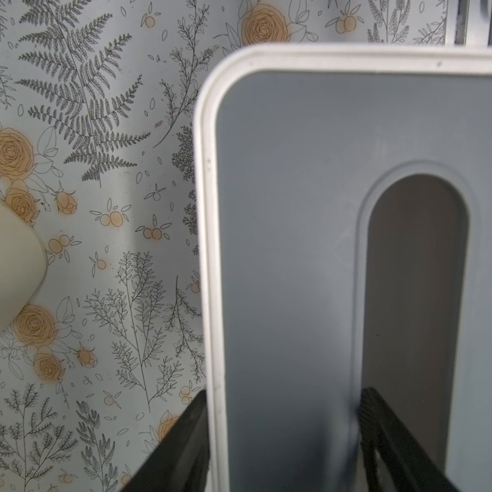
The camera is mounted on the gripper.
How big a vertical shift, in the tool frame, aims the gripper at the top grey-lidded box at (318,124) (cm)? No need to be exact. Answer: 8 cm up
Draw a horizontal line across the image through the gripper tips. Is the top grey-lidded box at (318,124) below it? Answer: no
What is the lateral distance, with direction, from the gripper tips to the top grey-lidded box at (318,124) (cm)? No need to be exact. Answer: 1 cm to the right
